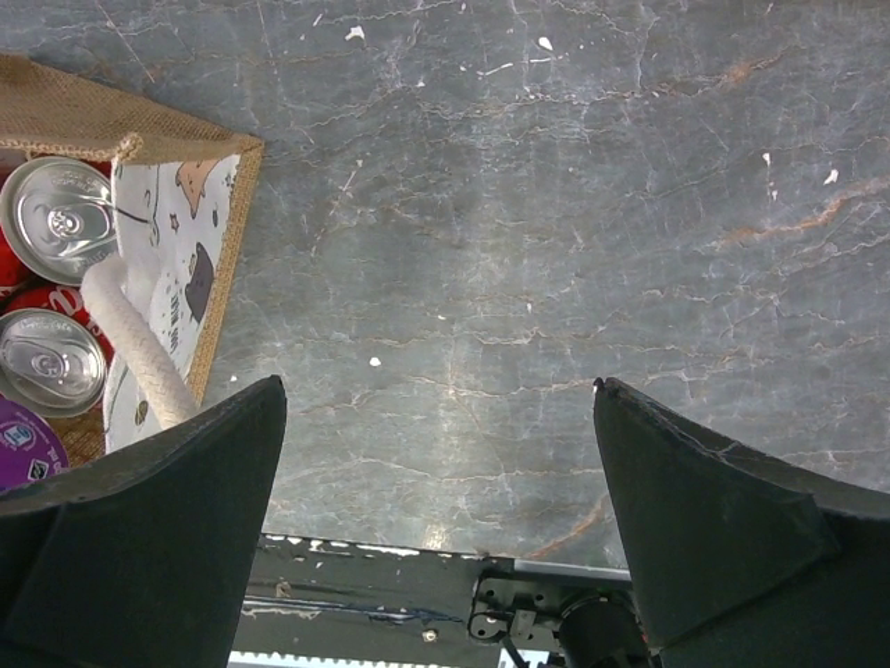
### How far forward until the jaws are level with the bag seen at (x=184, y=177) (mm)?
135 millimetres

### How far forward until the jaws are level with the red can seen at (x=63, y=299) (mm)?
85 millimetres

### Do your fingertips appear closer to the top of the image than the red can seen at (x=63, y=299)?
no

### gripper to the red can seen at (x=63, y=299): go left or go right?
left

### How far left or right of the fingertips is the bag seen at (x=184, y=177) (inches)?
4.7 inches left

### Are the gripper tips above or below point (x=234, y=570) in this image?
above

